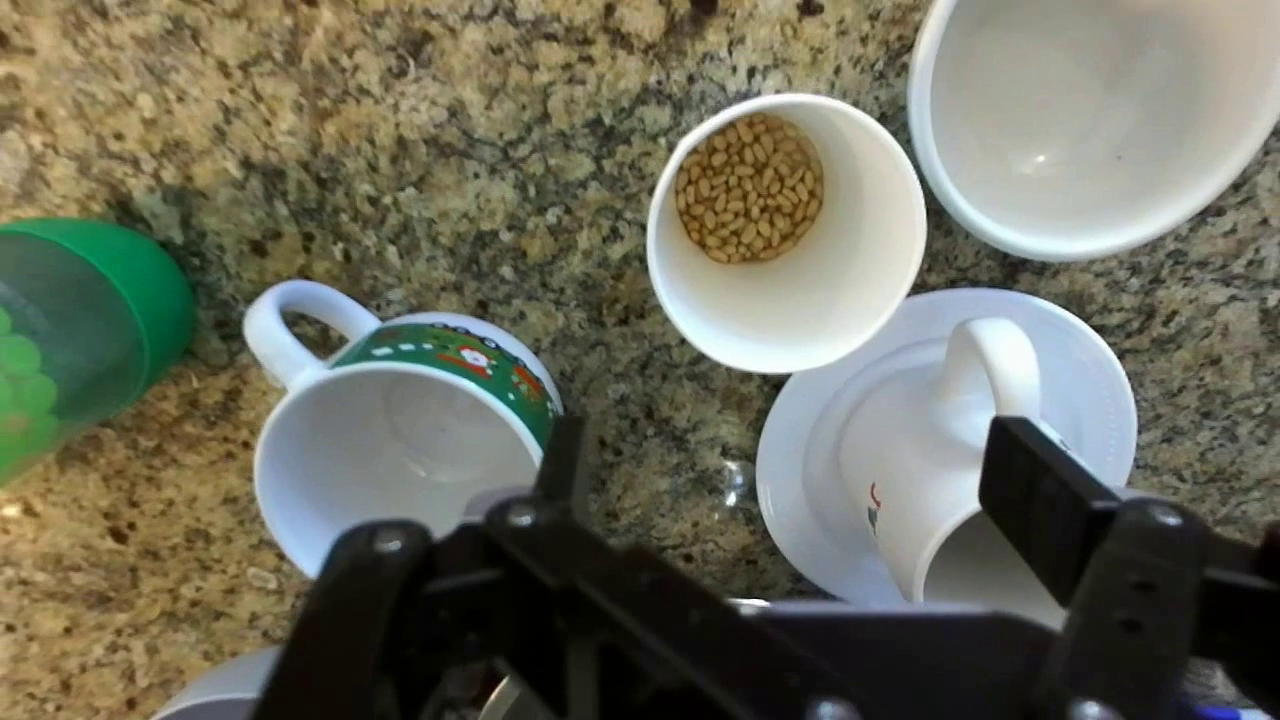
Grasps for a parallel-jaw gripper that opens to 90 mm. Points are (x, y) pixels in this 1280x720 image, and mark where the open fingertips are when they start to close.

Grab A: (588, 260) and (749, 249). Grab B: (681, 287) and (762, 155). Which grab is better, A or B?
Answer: A

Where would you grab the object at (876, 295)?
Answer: [[635, 146], [906, 127]]

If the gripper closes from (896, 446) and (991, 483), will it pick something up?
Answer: Yes

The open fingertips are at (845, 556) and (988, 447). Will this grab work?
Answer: Yes

